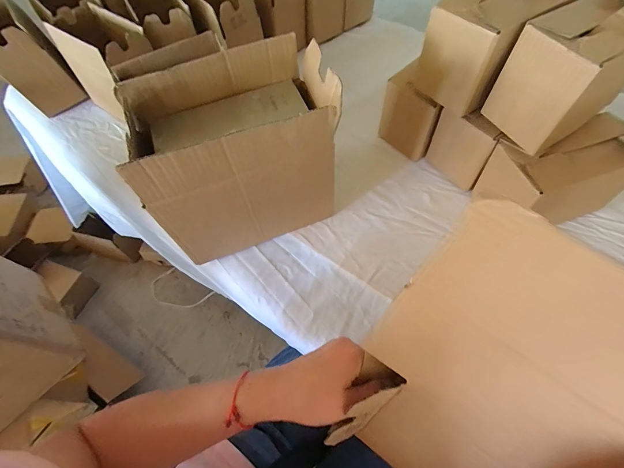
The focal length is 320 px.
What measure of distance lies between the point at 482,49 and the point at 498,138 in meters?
0.122

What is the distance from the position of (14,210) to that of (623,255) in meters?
1.800

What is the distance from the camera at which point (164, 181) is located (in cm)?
35.1

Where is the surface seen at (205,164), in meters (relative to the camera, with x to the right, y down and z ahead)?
(-0.116, -0.075, 0.349)

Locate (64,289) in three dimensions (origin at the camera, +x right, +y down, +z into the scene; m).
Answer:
(-0.849, 0.189, 1.105)

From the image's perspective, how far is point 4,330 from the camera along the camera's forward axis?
547 millimetres

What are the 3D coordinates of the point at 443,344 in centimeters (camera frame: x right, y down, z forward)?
(11.0, 9.3, 26.8)

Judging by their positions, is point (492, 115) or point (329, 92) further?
point (492, 115)

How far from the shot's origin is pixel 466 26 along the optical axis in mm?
386

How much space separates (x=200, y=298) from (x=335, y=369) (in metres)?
1.000

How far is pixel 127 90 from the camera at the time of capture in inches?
15.38

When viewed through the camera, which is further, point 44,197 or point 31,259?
point 44,197

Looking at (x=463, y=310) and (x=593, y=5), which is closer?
(x=463, y=310)

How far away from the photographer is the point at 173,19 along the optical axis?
1.997ft

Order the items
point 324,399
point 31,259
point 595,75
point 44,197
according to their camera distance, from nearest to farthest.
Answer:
point 324,399, point 595,75, point 31,259, point 44,197

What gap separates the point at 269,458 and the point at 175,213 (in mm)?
353

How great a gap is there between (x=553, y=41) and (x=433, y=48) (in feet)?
0.450

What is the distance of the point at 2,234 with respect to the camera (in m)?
1.274

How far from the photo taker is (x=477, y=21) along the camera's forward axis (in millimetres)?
377

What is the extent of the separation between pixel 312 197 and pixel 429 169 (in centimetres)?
25.6

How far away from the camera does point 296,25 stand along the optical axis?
763mm

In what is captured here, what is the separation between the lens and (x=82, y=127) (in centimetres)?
70.0

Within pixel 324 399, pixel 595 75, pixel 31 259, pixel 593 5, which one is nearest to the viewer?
pixel 324 399
